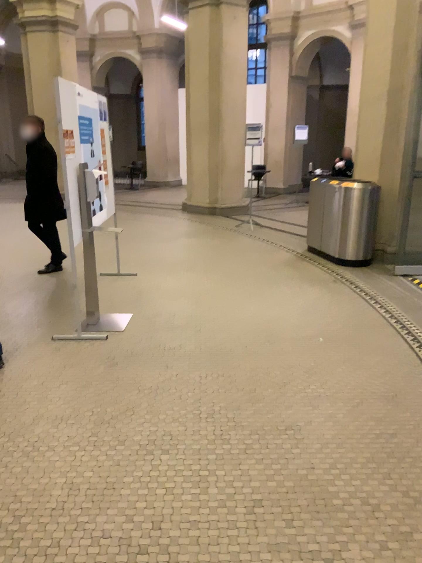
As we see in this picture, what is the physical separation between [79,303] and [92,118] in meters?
1.70

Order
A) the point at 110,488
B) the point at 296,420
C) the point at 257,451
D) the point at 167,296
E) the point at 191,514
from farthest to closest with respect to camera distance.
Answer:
the point at 167,296 > the point at 296,420 > the point at 257,451 > the point at 110,488 > the point at 191,514

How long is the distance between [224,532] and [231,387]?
1.16 m

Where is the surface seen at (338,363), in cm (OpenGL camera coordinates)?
(91, -62, -331)

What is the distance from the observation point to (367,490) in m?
2.11

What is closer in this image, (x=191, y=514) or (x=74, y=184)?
(x=191, y=514)

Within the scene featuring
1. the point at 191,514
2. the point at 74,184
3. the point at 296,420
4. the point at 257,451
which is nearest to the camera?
the point at 191,514

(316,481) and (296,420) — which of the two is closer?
(316,481)

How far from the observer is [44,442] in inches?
96.0

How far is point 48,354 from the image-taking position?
3.43m

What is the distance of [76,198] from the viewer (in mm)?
3715

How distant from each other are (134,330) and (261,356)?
43.9 inches

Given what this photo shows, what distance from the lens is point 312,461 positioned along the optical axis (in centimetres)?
229

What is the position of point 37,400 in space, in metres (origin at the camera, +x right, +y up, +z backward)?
(-1.05, -0.76, -2.83)

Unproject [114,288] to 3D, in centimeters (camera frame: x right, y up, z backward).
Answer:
(-100, -13, -486)

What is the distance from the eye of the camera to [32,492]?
209 centimetres

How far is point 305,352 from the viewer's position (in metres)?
3.48

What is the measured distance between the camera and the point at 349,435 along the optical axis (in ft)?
8.18

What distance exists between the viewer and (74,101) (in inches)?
156

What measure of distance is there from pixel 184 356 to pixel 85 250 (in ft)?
3.91

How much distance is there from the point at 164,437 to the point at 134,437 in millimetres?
163

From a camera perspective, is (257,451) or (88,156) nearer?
(257,451)

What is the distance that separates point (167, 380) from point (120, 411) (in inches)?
17.4
